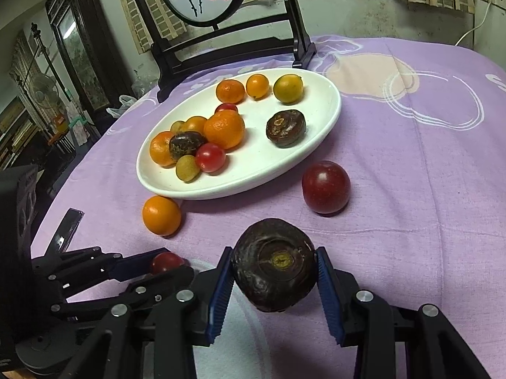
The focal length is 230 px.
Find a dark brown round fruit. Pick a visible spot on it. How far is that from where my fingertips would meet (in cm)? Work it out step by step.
Where the fingertips would meet: pixel (277, 258), depth ~ 12.9 cm
Dark brown round fruit: pixel (274, 268), depth ~ 10.2 cm
Forward = object depth - fingertip depth = 10.2 - 12.9 = -2.7 cm
Right of the fingertips ~ -0.2 cm
Down from the fingertips ~ -0.2 cm
Straight-line distance = sqrt(forward**2 + right**2 + down**2) = sqrt((-2.7)**2 + (-0.2)**2 + (-0.2)**2) = 2.7 cm
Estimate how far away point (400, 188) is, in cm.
17.0
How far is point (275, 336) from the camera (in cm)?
12.7
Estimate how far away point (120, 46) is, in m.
1.043
